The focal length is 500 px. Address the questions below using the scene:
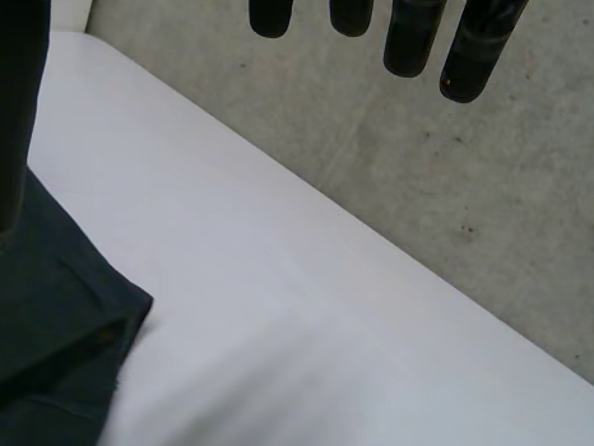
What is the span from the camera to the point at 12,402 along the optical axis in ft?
0.921

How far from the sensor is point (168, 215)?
0.513 m

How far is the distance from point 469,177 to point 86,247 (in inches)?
18.84

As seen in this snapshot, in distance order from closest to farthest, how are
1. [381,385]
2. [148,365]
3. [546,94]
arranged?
[148,365] → [381,385] → [546,94]

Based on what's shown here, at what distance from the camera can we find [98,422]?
11.61 inches

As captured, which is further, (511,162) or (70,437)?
(511,162)

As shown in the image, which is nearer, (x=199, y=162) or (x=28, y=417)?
(x=28, y=417)

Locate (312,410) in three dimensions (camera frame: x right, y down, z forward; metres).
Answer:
(0.011, 0.142, 0.385)

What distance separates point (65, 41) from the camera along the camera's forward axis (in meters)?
0.846

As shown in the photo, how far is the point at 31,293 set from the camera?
347 mm

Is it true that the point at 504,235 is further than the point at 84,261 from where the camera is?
Yes

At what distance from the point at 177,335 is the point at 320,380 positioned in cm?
12.3

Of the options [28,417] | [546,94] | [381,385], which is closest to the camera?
[28,417]

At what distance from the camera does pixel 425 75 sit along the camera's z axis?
0.663m

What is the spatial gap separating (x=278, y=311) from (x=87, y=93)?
0.447 meters

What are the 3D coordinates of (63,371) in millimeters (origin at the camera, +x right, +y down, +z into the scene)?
(-149, 95, 310)

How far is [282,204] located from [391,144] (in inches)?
6.92

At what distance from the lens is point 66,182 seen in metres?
0.482

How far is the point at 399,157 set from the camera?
0.702 metres

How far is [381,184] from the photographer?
72.3 centimetres

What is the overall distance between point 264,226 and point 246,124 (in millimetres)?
278

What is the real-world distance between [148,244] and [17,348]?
0.551 feet

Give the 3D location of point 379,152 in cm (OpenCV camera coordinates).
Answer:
(11.4, -9.9, 71.5)
